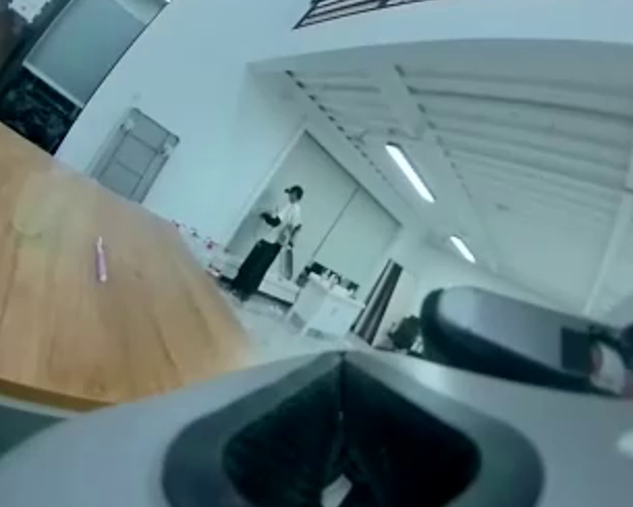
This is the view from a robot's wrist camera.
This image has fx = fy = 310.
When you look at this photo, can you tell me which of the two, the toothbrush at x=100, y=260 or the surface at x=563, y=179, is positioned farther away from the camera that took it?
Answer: The surface at x=563, y=179 is the more distant one.
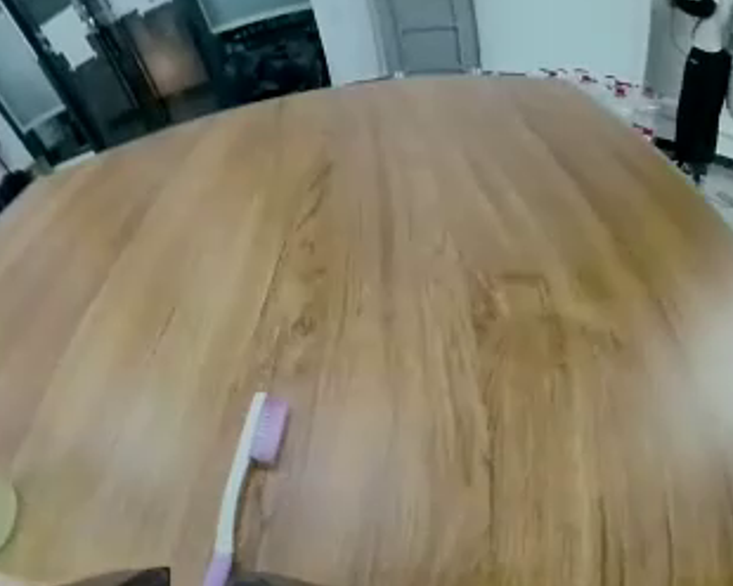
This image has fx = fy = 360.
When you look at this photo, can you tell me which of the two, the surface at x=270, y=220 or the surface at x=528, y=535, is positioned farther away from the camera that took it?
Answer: The surface at x=270, y=220 is the more distant one.
